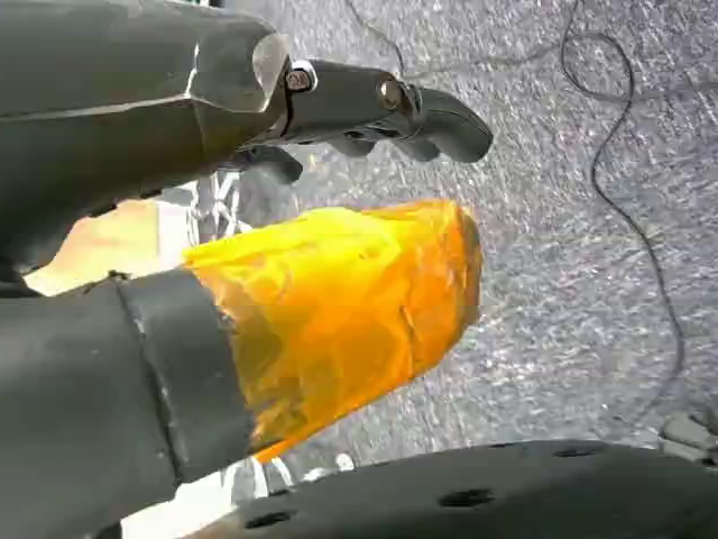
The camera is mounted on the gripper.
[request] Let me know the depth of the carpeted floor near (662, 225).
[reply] The depth is 0.523 m.
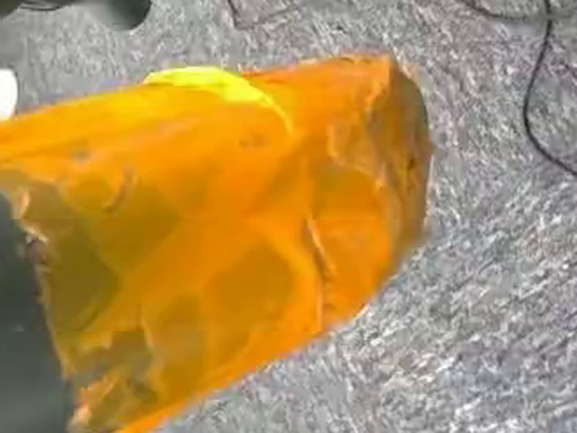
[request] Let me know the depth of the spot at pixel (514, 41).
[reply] The depth is 0.646 m.
